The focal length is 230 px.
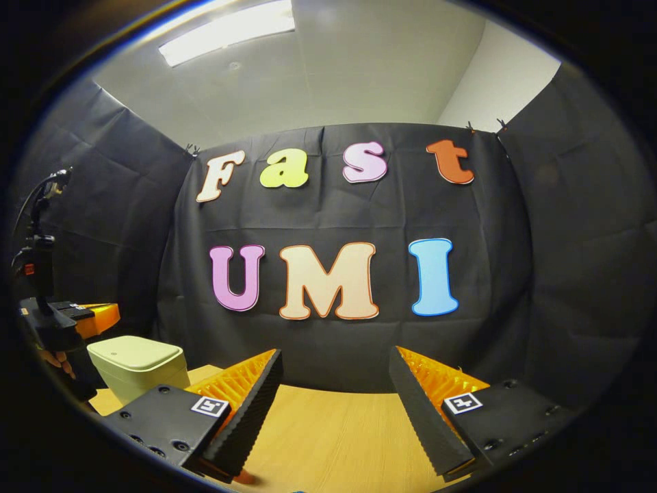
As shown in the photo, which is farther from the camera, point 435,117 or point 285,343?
point 435,117

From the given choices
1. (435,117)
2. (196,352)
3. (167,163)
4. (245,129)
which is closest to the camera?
(196,352)

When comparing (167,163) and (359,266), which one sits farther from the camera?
(167,163)

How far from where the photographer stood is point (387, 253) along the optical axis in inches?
28.63

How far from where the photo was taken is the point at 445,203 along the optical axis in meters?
0.732

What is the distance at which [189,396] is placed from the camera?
6.1 cm

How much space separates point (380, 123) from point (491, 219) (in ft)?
2.376

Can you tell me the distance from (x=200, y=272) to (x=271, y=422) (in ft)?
2.447

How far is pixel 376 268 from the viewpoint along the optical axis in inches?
28.41

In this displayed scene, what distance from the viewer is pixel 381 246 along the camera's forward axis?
74.0cm

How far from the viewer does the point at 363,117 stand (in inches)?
81.20

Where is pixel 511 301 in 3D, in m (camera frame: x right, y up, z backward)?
(0.647, -0.197, -0.575)

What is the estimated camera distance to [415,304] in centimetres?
65.6

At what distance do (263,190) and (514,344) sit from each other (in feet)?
4.042

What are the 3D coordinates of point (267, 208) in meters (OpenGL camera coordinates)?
(-0.244, 0.181, -0.887)

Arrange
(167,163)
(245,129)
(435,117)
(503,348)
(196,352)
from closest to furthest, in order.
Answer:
(503,348), (196,352), (167,163), (435,117), (245,129)

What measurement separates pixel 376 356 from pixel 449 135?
1.115 meters

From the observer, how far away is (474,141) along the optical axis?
0.788m

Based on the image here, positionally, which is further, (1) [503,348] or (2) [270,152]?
(2) [270,152]

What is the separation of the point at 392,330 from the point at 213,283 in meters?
0.735

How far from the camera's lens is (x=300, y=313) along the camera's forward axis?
741mm

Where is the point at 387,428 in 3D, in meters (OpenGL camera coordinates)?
(0.165, -0.556, -0.401)

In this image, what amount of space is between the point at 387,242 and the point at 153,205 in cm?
115.9
